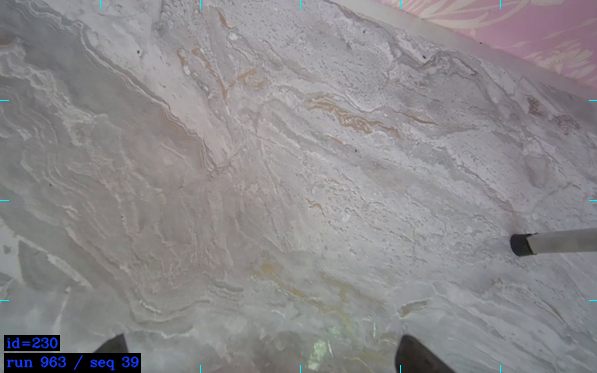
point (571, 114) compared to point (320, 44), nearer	Point (320, 44).
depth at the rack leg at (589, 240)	20.5 cm.
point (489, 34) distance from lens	31.4 cm.
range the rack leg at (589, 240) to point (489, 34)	20.8 cm.
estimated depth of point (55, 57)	13.9 cm.
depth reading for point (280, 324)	15.5 cm.
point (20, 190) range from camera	11.9 cm.
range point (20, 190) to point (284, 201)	13.8 cm.
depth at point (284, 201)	17.3 cm.
